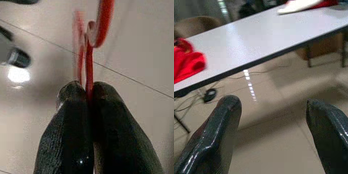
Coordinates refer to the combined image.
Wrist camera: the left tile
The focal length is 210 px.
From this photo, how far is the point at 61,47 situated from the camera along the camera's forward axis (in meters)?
0.82

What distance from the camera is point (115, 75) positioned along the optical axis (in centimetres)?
90.9

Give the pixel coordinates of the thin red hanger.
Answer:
[105, 10]

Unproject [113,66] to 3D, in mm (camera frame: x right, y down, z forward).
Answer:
(114, -89, 903)

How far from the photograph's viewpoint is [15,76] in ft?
2.57

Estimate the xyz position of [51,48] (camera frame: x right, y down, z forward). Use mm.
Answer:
(-143, -156, 813)

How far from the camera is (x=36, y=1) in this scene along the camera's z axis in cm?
70.8

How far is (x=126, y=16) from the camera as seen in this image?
911 millimetres

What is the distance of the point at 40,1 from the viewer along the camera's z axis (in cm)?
78.2

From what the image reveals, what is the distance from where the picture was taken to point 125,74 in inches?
36.38

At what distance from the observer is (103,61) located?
887 millimetres
